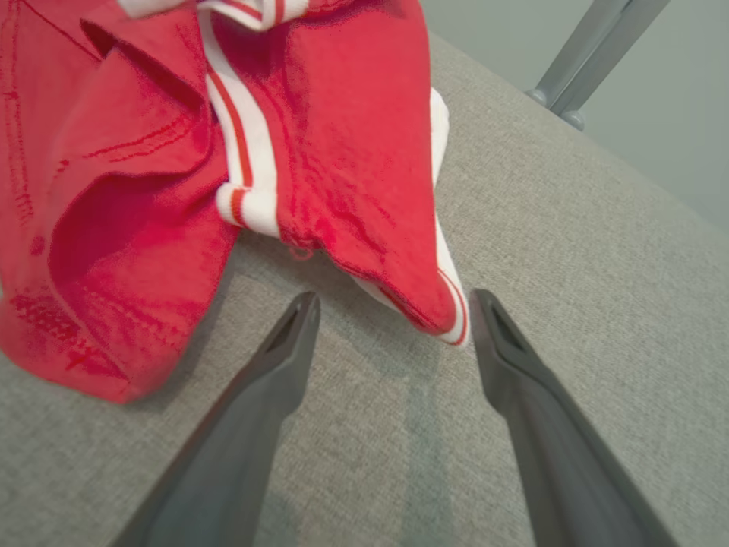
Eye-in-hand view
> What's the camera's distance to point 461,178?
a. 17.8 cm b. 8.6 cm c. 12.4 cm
a
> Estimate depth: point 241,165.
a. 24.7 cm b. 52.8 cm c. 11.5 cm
c
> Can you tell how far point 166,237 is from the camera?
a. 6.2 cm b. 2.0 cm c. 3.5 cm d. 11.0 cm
d
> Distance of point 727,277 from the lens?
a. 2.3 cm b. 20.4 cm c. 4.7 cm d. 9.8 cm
b
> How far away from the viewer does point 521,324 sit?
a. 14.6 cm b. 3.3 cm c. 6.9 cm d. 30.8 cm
a
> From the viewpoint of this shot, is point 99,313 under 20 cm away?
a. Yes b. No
a
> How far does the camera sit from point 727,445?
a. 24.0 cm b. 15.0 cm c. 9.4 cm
b
